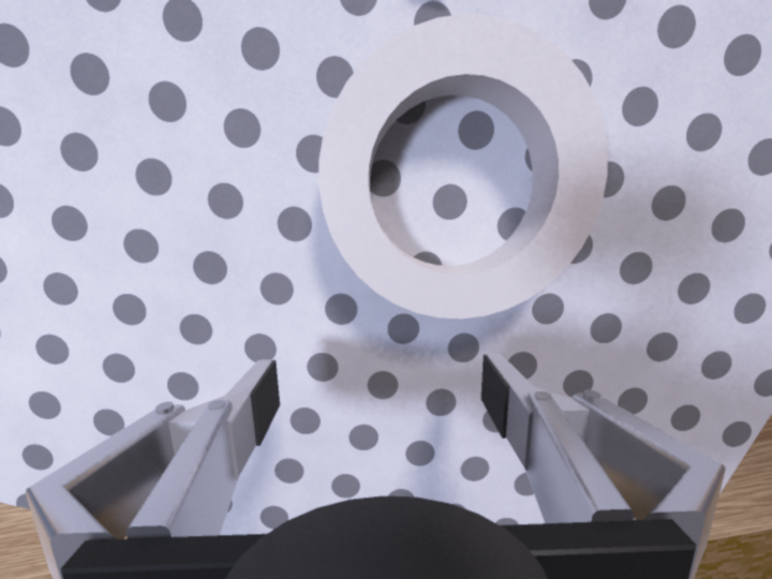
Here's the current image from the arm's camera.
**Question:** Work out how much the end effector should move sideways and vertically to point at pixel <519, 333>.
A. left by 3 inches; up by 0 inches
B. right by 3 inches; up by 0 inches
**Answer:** B

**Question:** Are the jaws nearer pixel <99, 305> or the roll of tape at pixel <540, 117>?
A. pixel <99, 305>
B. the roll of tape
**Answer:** B

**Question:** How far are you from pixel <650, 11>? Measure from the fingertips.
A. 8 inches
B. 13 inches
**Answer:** A

